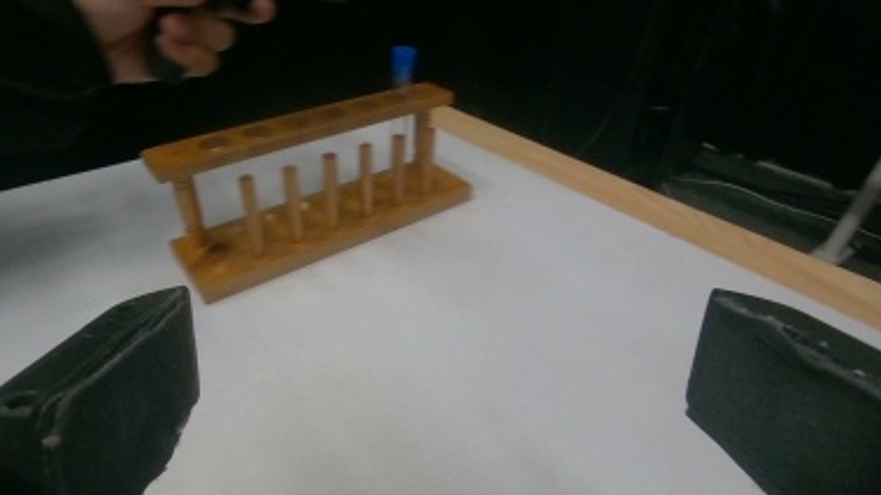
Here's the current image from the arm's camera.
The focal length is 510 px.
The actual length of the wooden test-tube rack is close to 19.7 cm.
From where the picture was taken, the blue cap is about 37.7 cm away.
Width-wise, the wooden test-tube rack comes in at 10.3 cm.
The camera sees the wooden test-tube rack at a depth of 35.3 cm.
